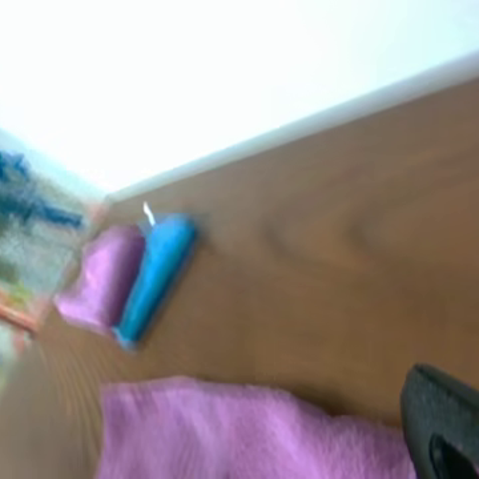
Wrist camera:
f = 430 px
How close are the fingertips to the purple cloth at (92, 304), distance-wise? 37.2 centimetres.
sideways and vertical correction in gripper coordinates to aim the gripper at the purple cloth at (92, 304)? Left: 10.4 centimetres / down: 17.9 centimetres.
